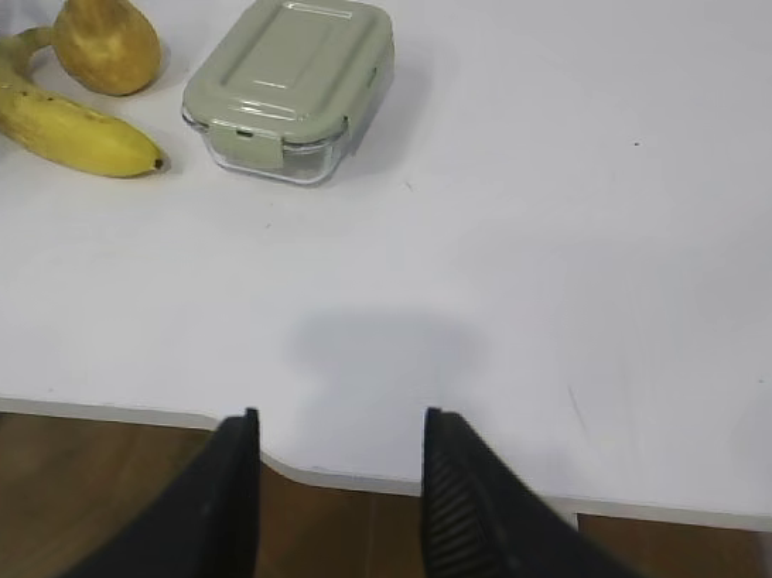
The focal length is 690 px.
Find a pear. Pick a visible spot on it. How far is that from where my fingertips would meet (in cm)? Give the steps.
Where the fingertips would meet: pixel (337, 458), depth: about 12.1 cm
Pear: pixel (108, 47), depth: about 47.1 cm
Forward = object depth - fingertip depth = 47.1 - 12.1 = 35.0 cm
Right of the fingertips: about -15.8 cm
Down from the fingertips: about -20.5 cm
Distance = sqrt(forward^2 + right^2 + down^2) = sqrt(35.0^2 + (-15.8)^2 + (-20.5)^2) = 43.5 cm
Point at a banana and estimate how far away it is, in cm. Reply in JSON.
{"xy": [51, 119], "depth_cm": 44.1}
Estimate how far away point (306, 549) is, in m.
1.144
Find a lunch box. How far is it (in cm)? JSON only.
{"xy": [291, 85], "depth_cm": 41.6}
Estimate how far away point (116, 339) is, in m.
0.386
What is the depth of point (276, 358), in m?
0.376
